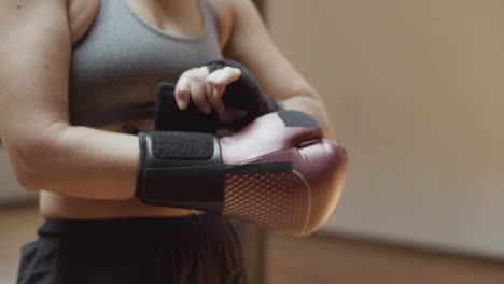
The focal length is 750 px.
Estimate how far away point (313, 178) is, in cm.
103.4
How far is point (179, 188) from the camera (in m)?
1.001
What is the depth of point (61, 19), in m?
1.016
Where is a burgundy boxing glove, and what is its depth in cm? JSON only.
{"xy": [247, 171], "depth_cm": 101.2}
